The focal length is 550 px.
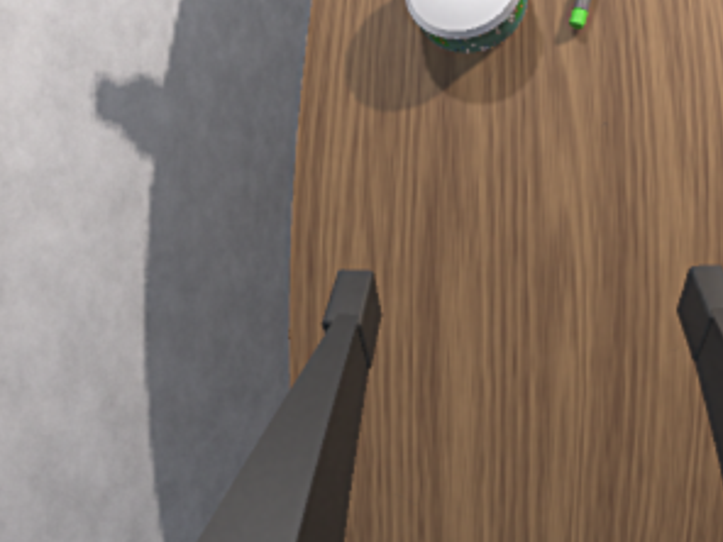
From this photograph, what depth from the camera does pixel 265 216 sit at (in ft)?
3.284

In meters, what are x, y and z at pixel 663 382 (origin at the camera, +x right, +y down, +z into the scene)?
(0.189, 0.080, 0.313)

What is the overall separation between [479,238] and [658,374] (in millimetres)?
151

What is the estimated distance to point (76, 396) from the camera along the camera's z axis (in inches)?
24.24

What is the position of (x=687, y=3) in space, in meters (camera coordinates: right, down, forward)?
(0.223, -0.181, 0.295)

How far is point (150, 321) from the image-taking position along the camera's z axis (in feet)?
2.426

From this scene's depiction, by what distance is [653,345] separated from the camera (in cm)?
31.5

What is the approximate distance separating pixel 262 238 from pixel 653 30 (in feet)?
2.608

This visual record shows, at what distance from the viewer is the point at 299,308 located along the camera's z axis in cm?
41.4

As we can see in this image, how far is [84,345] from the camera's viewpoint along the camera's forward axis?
629 mm

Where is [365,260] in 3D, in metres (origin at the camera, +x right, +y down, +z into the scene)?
(0.003, -0.008, 0.392)

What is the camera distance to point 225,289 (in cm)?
90.2

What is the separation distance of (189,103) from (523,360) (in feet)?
2.114

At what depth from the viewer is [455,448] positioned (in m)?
0.368

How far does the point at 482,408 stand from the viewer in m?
0.360
